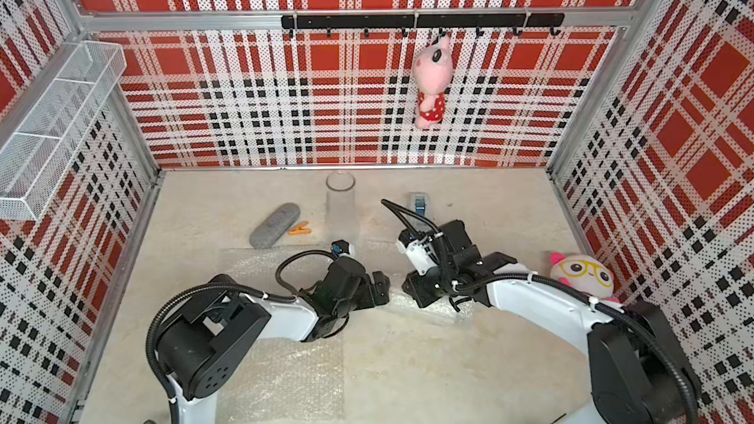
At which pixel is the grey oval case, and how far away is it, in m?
(274, 224), 1.074 m
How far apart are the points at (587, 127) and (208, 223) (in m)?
1.029
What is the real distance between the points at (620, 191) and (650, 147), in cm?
13.5
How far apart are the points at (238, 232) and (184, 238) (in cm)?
13.6
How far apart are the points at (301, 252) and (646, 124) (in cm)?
78.9
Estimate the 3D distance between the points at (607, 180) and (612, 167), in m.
0.036
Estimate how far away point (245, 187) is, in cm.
122.4
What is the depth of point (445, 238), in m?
0.720
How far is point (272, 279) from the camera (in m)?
0.814
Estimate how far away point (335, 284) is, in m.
0.750
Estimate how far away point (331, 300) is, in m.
0.753
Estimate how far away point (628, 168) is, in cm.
96.9
